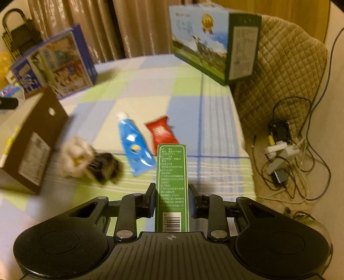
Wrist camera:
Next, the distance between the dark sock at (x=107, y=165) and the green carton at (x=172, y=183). 164 mm.
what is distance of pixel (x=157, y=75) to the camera 465 mm.
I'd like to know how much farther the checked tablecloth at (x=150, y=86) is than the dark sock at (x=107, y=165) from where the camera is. 171 mm.
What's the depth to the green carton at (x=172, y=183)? 135 mm.
